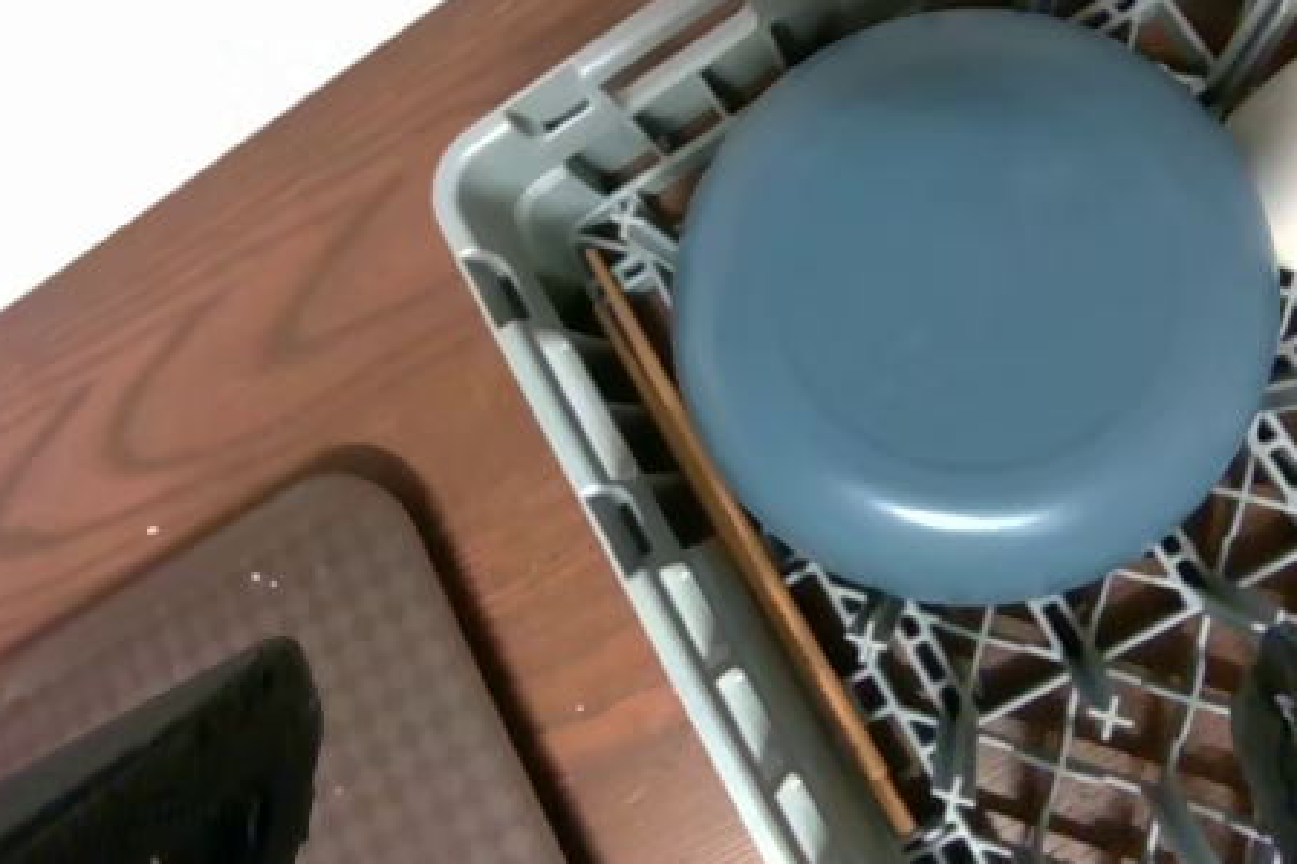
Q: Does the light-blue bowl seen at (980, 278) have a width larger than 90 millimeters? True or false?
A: true
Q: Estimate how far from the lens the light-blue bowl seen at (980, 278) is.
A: I'd estimate 0.272 meters.
